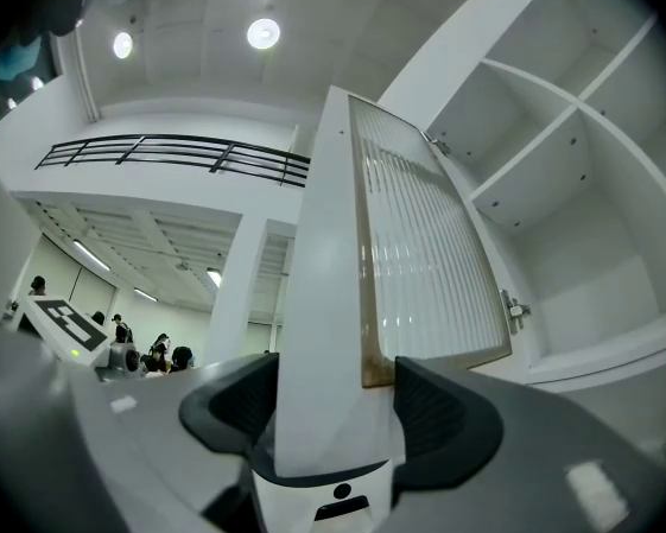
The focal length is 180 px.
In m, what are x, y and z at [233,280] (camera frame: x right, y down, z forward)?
(-0.686, 0.096, 1.137)

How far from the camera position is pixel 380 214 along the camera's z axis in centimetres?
16.7

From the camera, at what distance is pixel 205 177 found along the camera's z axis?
1.378 m

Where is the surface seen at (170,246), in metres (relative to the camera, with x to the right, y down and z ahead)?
(-2.315, -0.296, 2.032)

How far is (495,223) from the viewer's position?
0.981 ft

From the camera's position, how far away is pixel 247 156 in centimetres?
187.7

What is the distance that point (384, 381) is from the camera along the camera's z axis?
9.5cm

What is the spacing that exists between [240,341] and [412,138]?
50.80 inches

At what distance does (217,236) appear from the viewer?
2003mm

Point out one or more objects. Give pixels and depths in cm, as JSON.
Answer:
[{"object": "door", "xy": [429, 255], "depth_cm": 16.5}]

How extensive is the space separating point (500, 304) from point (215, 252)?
2820mm

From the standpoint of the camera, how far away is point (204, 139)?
1789mm

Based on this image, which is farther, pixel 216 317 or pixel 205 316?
pixel 205 316

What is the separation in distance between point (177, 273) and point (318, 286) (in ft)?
12.803

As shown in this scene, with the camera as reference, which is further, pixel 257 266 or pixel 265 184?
pixel 265 184

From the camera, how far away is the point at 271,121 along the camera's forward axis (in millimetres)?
2598

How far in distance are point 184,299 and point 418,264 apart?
5.356 meters

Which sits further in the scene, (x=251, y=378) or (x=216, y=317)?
(x=216, y=317)
